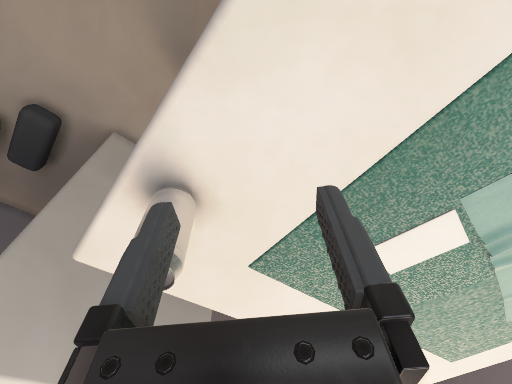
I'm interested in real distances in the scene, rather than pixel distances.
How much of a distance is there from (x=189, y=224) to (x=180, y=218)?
0.02 meters

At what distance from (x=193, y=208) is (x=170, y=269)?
0.307 ft

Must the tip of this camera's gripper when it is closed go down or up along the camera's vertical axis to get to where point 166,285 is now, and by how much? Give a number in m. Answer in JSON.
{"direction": "down", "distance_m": 0.089}

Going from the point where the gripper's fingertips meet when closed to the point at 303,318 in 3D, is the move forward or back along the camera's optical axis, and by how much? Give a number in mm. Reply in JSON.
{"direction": "back", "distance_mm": 65}

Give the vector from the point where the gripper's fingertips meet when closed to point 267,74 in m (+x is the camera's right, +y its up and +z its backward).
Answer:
(0.016, 0.123, -0.128)

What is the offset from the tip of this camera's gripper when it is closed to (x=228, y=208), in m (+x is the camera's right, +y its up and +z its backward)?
(-0.033, -0.015, -0.233)

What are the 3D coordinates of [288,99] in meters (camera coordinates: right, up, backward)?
(0.034, 0.096, -0.274)

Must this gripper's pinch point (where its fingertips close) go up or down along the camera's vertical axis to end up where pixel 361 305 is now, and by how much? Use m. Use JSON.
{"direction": "down", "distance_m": 0.029}

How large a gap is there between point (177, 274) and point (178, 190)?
0.10 meters

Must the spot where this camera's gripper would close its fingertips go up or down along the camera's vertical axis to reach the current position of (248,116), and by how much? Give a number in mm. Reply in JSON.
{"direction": "up", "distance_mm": 89}

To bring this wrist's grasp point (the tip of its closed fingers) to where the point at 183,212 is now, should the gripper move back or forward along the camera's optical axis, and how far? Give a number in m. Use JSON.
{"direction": "forward", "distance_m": 0.174}

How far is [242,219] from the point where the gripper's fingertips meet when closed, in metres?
0.25

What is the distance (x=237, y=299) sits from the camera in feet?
1.65

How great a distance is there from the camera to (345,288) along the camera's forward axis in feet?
0.29

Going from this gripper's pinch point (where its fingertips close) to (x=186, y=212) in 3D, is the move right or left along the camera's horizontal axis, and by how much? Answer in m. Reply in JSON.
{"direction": "left", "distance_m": 0.076}

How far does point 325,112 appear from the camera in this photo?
0.28 m

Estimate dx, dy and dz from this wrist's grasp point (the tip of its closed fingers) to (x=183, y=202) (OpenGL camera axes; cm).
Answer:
(-8.1, -0.5, -18.4)

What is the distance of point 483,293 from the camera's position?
51.3 centimetres

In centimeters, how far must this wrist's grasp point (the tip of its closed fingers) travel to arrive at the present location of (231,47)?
18.1

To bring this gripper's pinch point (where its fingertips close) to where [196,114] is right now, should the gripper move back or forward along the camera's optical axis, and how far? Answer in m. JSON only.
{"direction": "forward", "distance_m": 0.150}
